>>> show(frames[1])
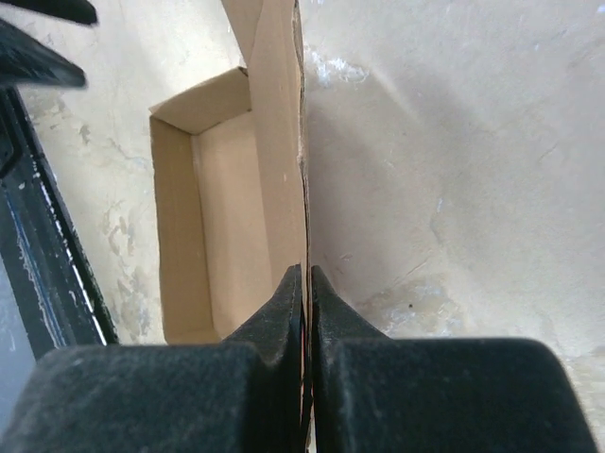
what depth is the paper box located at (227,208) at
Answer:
About 0.306 metres.
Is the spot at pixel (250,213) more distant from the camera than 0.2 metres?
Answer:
Yep.
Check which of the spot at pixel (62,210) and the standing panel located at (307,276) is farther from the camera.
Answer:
The spot at pixel (62,210).
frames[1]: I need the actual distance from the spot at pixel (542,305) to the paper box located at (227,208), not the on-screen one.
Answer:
About 0.232 metres.
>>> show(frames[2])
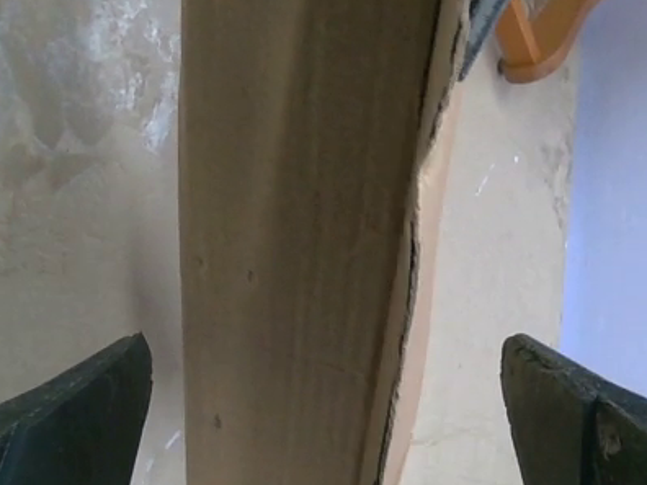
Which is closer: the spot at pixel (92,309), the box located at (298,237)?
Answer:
The box located at (298,237).
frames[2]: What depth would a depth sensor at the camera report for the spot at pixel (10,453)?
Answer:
About 0.084 metres.
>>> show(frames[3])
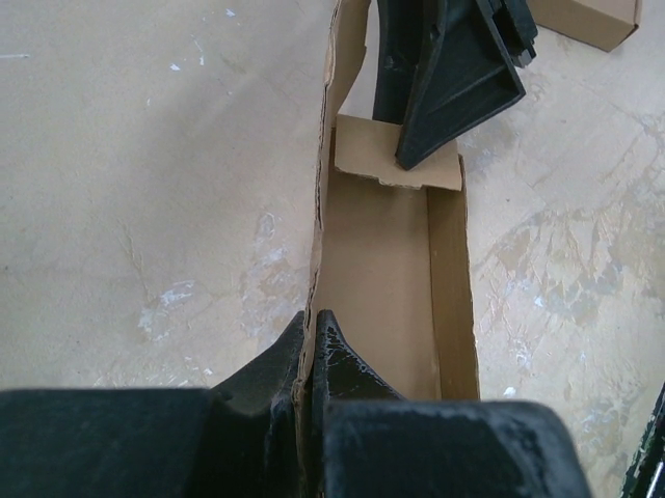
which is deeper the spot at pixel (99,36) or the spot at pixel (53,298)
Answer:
The spot at pixel (99,36).
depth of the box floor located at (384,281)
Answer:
About 0.293 metres.
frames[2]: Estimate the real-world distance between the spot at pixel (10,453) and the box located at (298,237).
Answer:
About 0.064 metres.
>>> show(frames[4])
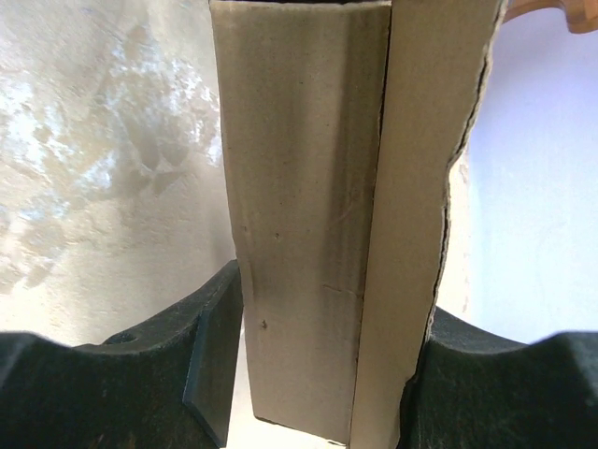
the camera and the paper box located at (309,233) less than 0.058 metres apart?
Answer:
Nope.
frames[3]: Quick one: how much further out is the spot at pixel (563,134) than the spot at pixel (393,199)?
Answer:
About 0.056 metres.
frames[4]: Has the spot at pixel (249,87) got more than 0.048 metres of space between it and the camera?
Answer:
Yep.
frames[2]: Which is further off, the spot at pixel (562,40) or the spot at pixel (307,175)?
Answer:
The spot at pixel (562,40).
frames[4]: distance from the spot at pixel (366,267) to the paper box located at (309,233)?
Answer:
About 0.019 metres.
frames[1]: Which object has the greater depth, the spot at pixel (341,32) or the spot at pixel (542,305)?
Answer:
The spot at pixel (341,32).
